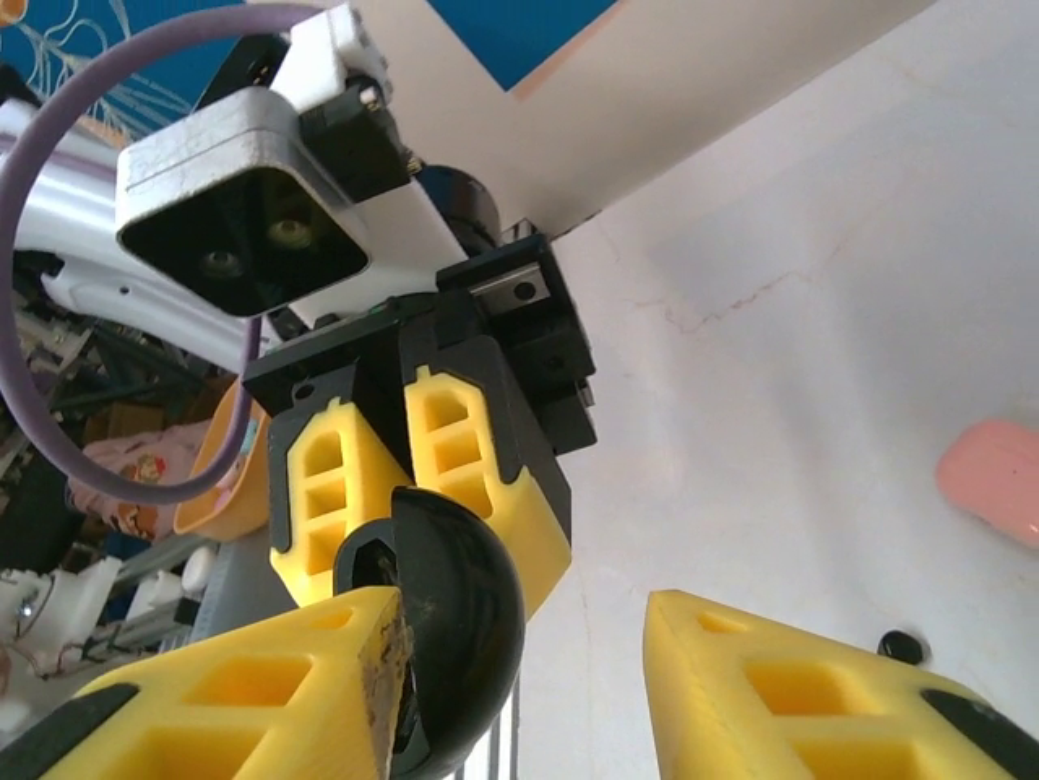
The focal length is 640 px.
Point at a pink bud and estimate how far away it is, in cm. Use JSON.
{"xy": [994, 475], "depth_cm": 27.7}
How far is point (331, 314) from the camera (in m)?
0.19
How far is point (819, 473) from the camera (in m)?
0.35
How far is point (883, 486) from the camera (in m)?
0.32
